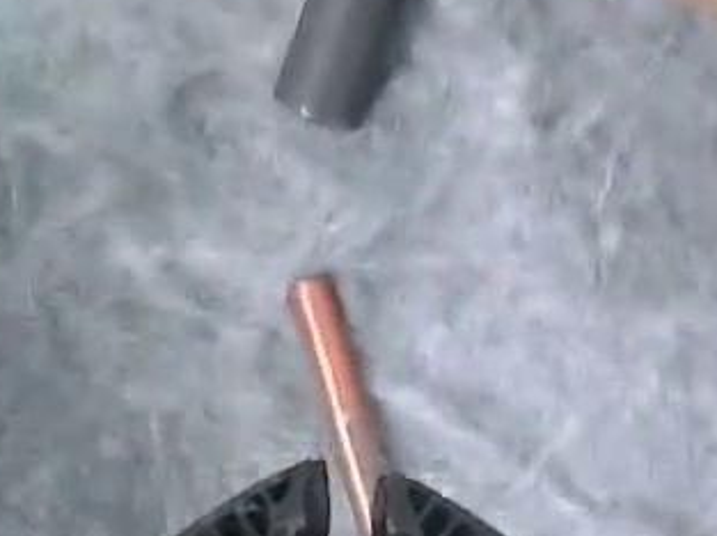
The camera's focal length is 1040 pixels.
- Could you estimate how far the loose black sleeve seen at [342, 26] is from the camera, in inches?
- 8.3 in
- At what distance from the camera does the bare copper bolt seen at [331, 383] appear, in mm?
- 223 mm
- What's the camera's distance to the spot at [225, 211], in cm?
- 23.0 cm
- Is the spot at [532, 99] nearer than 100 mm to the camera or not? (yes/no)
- no
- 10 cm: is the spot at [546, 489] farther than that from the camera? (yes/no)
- yes
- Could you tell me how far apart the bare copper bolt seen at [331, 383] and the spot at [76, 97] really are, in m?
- 0.086 m
